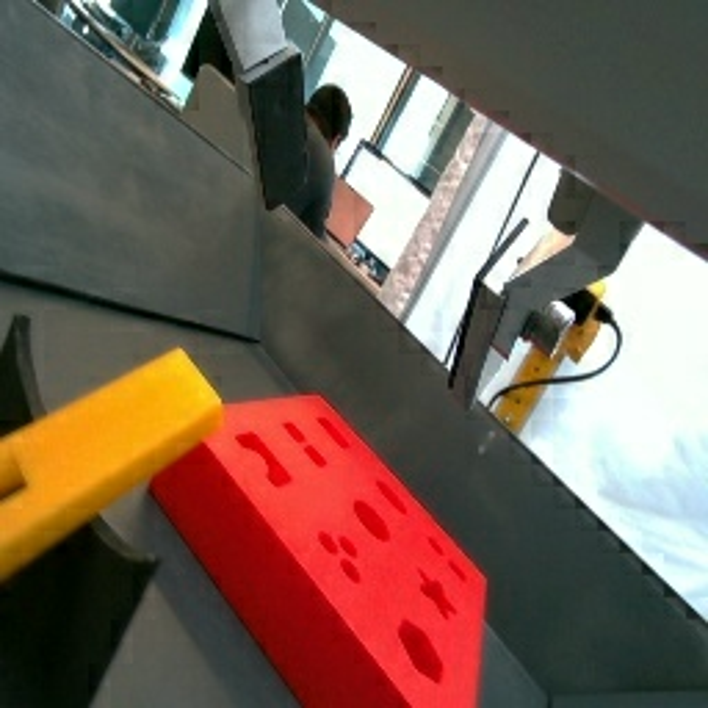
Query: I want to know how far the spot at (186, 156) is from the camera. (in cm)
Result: approx. 56.0cm
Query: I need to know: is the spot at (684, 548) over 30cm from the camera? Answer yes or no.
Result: yes
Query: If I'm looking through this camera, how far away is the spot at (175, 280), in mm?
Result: approx. 512mm
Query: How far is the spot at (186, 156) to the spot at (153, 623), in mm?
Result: approx. 461mm
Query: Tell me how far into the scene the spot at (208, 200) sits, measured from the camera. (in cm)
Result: approx. 58.8cm
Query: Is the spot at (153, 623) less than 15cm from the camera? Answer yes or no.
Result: no
